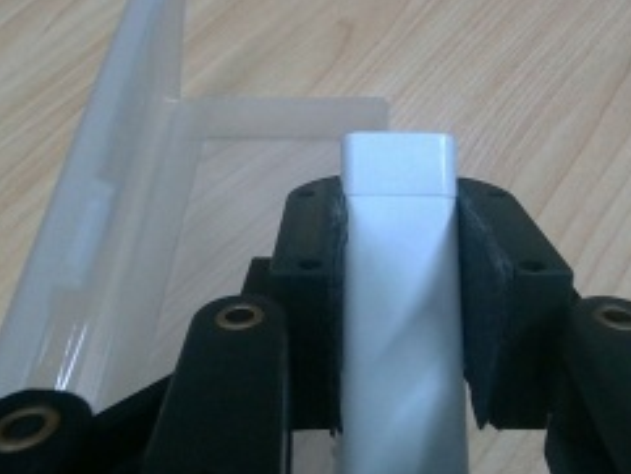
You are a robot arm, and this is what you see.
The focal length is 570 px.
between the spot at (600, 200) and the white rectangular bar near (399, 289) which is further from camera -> spot at (600, 200)
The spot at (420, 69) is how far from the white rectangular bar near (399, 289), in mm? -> 151
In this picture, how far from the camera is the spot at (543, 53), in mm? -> 205
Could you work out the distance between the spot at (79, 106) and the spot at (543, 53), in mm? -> 180
